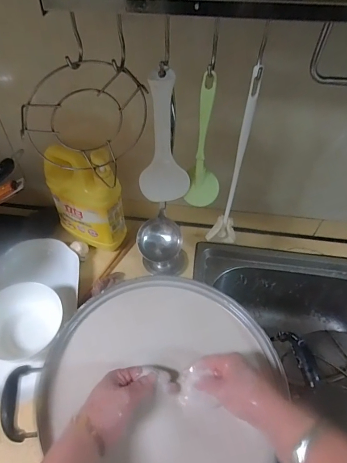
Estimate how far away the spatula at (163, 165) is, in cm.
40.0
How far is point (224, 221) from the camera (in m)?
0.422
